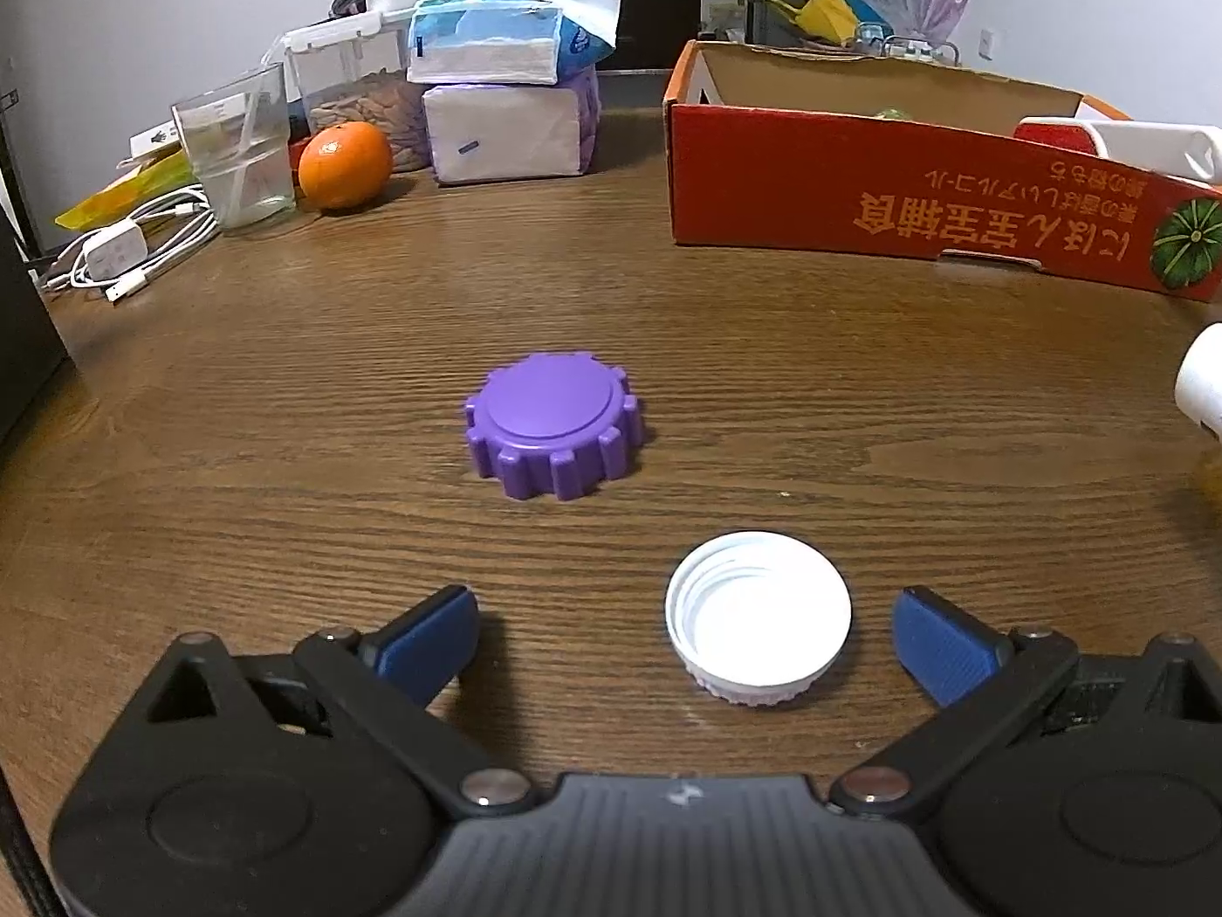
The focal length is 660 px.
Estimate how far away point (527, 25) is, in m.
0.320
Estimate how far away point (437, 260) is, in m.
0.306
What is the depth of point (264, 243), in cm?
34.2
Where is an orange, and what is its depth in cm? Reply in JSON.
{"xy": [344, 166], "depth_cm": 34.5}
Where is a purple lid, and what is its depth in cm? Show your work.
Pixel: (552, 423)
Edges: (467, 434), (639, 418)
Size in the image = √((639 − 467)² + (434 − 418)²) = 173 px
True size ≈ 5.2 cm
Depth = focal length × true size / size in the image = 660 × 5.2 / 173 = 19.8 cm
